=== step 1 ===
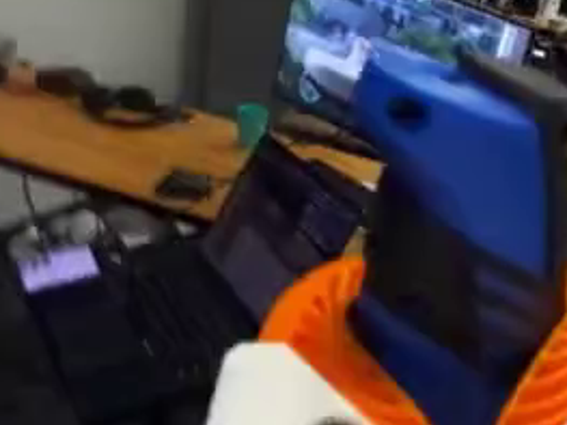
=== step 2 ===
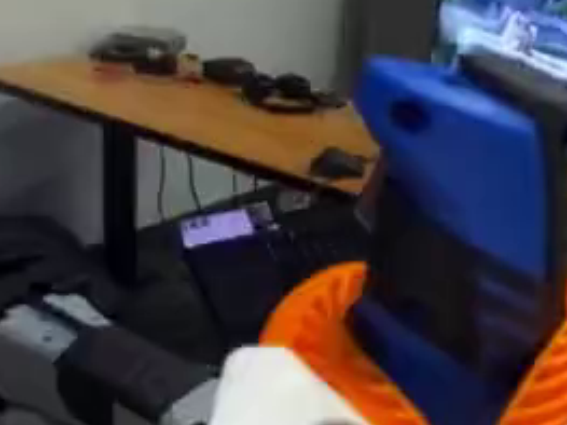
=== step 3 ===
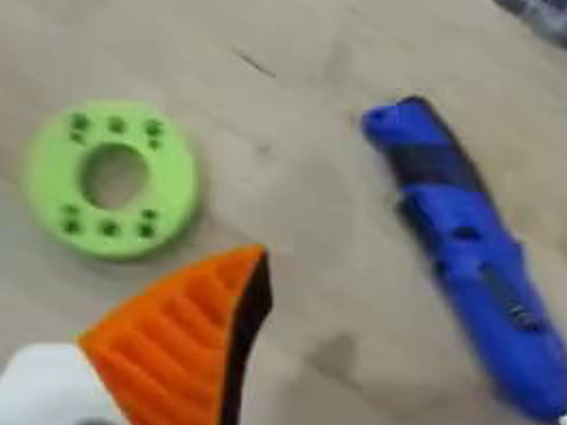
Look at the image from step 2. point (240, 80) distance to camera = 2.3 m
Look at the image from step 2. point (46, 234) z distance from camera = 1.8 m
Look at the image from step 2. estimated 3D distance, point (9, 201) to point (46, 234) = 0.8 m
